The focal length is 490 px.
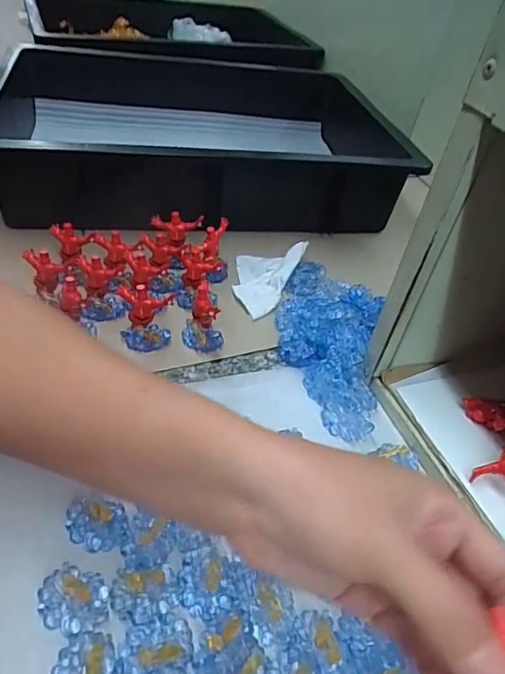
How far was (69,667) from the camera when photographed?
0.237 meters

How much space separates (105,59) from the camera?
649 mm

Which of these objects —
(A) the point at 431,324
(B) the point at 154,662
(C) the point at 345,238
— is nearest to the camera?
(B) the point at 154,662

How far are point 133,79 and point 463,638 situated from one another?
0.758 metres

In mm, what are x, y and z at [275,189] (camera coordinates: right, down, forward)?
(24, -152, 504)

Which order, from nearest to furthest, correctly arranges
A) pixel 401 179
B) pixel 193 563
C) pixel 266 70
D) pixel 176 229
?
pixel 193 563 → pixel 176 229 → pixel 401 179 → pixel 266 70

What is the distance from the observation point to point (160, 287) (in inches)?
17.53

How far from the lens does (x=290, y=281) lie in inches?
18.46

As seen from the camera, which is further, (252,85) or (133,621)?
(252,85)

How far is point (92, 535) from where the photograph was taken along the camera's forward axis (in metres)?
0.283

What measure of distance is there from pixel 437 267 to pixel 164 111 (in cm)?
51.2

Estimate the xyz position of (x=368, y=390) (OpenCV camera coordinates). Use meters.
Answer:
(0.092, 0.042, 0.387)

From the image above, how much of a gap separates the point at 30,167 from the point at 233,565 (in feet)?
1.458

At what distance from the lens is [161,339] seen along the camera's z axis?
394mm

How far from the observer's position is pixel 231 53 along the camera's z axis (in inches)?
26.28

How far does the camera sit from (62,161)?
1.545 ft

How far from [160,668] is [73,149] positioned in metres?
0.390

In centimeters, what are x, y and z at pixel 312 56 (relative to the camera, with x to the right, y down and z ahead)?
(9.5, -44.1, 76.8)

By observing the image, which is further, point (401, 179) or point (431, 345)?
point (401, 179)

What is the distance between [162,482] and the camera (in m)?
0.204

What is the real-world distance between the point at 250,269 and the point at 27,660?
1.143 feet

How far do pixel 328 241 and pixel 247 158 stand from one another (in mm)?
136

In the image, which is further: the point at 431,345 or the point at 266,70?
the point at 266,70
